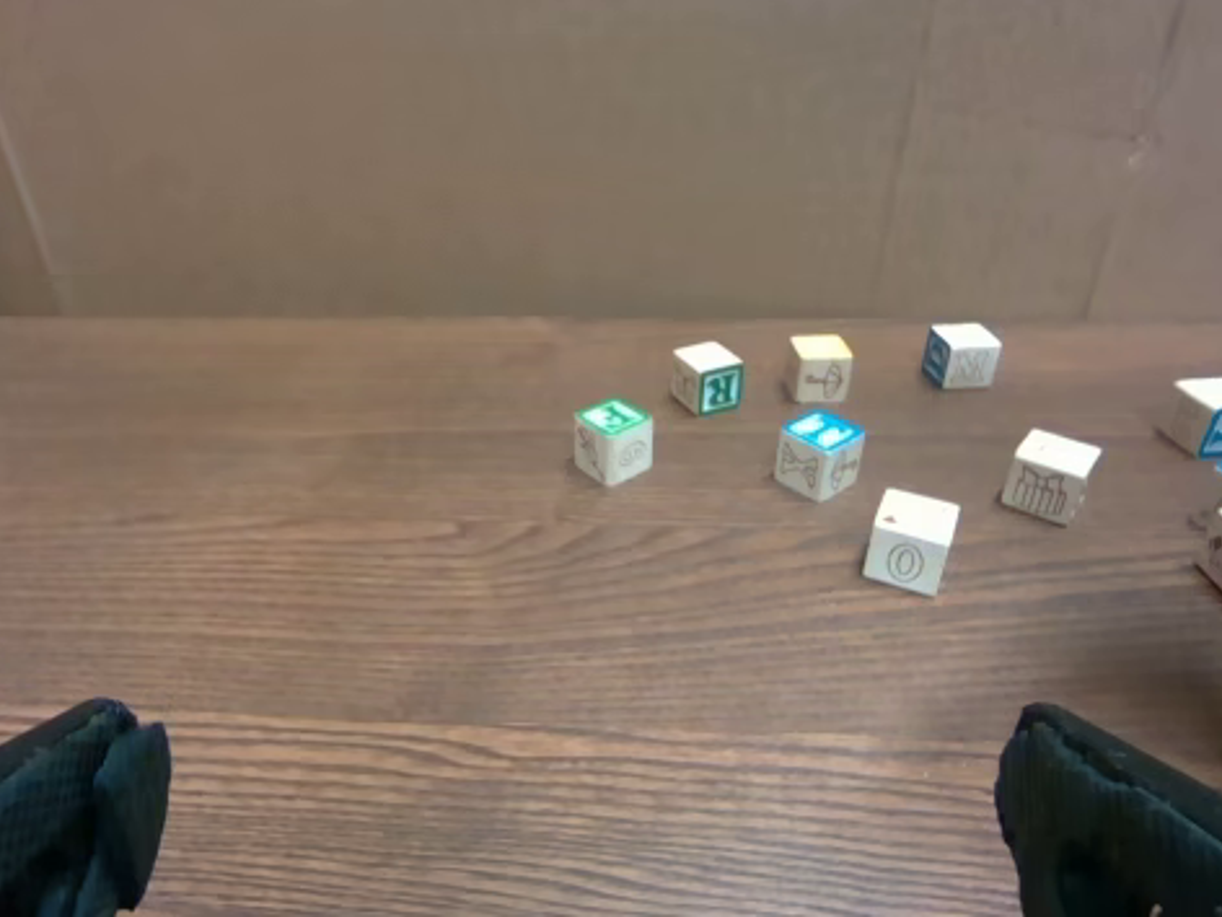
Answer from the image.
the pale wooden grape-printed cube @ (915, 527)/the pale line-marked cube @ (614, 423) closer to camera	The pale wooden grape-printed cube.
